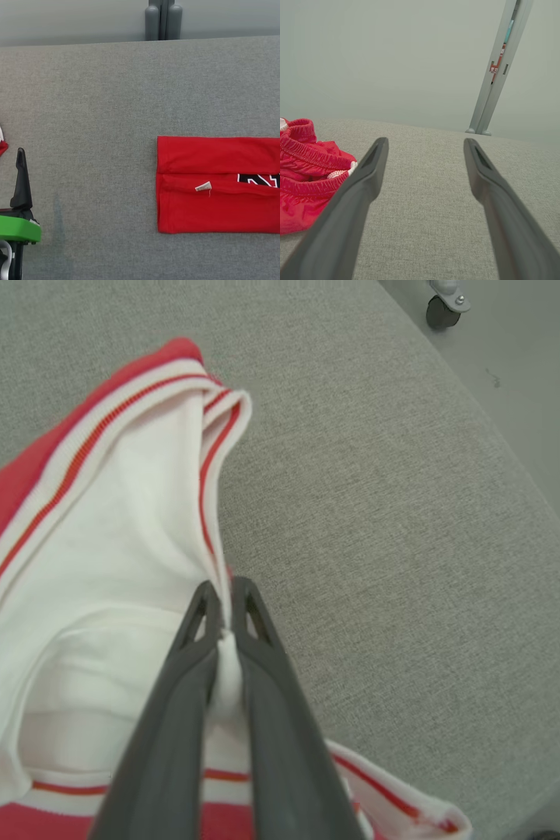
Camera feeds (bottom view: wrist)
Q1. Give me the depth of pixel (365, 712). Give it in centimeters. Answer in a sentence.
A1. The distance between the lens and pixel (365, 712) is 18.2 cm.

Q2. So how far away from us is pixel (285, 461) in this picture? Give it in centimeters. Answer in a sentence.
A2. By my estimate, pixel (285, 461) is 21.2 cm from the camera.

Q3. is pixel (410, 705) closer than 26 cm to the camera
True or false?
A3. true

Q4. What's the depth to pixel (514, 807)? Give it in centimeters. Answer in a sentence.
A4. The depth of pixel (514, 807) is 18.3 cm.

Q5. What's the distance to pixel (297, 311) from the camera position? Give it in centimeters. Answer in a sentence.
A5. The estimated depth of pixel (297, 311) from the camera is 25.4 cm.

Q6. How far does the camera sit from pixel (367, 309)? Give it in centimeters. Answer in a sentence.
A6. The camera depth at pixel (367, 309) is 26.9 cm.

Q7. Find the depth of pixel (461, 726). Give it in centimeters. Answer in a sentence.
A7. Pixel (461, 726) has a depth from the camera of 18.9 cm.

